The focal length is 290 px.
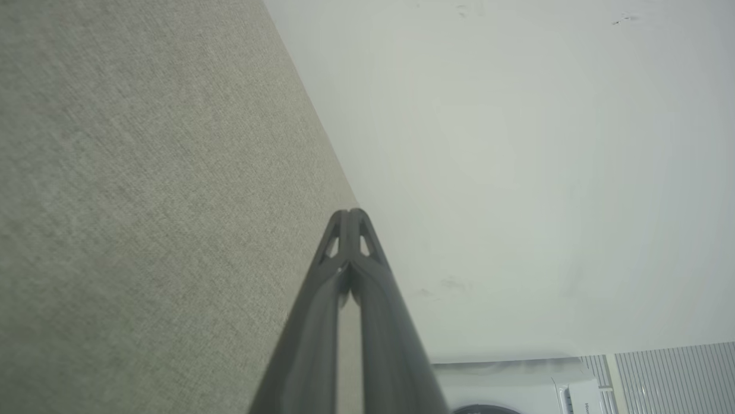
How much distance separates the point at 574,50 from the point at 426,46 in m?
0.27

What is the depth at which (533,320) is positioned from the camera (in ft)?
3.40

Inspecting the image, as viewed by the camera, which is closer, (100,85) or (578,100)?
(100,85)

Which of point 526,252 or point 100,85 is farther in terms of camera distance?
point 526,252

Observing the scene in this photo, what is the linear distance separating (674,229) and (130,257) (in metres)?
1.13

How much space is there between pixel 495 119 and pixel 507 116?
2.4 cm

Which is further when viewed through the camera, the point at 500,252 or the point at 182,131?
the point at 500,252

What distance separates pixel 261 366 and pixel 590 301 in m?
1.12

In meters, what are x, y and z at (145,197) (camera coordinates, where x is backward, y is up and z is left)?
(-0.150, 0.005, 0.118)

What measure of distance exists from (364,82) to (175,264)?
1.686ft

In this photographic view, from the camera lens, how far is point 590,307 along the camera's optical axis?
3.182 feet

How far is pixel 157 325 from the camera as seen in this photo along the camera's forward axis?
0.15m

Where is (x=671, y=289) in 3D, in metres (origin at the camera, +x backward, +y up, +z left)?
(-0.815, -0.238, -0.873)

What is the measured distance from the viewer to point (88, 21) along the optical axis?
0.14 m

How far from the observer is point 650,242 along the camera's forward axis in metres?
0.79

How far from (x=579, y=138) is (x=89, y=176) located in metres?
0.78

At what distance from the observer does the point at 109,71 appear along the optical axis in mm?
143

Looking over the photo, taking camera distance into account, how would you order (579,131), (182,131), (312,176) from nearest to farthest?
(182,131) < (312,176) < (579,131)

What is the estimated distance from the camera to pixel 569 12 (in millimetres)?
486

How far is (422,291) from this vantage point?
96.9 cm

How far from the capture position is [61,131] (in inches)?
4.69

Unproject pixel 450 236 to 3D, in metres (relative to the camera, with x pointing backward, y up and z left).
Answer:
(-0.817, -0.080, -0.230)

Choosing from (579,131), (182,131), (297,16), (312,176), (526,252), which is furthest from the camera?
(526,252)
